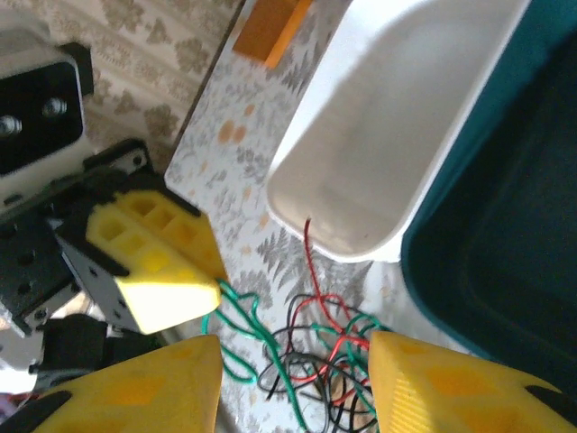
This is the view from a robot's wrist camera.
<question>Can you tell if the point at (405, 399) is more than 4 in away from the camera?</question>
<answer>No.</answer>
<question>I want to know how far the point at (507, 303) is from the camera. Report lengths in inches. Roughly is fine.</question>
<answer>9 in, roughly.</answer>
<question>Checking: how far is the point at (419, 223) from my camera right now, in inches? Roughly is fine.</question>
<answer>Roughly 8 in from the viewpoint.</answer>
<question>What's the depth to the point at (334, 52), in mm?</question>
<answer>I'd estimate 326 mm.</answer>
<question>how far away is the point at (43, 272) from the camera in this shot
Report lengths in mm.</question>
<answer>Roughly 161 mm from the viewpoint.</answer>
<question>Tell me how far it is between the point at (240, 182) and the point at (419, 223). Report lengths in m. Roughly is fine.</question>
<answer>roughly 0.30 m</answer>
